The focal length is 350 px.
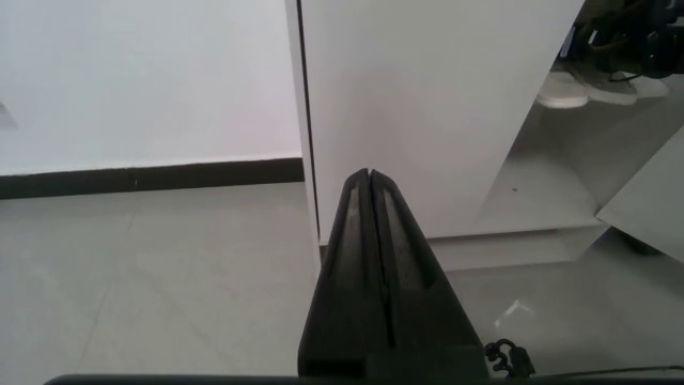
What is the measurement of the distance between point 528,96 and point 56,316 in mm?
639

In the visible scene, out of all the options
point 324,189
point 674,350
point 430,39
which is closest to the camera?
point 430,39

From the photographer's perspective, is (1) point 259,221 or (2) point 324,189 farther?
(1) point 259,221

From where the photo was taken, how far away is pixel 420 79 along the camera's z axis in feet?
0.873

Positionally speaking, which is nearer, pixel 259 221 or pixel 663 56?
pixel 663 56

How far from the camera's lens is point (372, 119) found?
0.291 m

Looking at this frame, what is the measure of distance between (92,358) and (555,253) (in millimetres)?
686

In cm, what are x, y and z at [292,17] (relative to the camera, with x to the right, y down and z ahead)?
(-3.0, -11.7, 22.6)

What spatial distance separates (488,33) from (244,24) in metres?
0.302

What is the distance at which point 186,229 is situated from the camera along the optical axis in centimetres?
56.5

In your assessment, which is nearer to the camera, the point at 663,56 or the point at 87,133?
the point at 663,56

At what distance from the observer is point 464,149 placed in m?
0.325

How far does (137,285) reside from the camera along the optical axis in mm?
510

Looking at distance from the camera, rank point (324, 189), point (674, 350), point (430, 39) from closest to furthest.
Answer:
point (430, 39), point (324, 189), point (674, 350)

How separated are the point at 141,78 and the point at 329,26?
35.3cm

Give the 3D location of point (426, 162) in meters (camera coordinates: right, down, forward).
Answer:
(0.085, -0.033, 0.334)

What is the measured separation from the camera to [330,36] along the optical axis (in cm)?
23.5

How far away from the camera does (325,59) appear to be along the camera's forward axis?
0.247 meters

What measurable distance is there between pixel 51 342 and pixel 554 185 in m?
0.720

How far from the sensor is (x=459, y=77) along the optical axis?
26.7cm

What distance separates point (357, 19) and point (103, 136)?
1.553 ft

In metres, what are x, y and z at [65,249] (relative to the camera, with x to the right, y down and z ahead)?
(-0.428, 0.084, 0.543)

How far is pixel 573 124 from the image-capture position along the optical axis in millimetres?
491
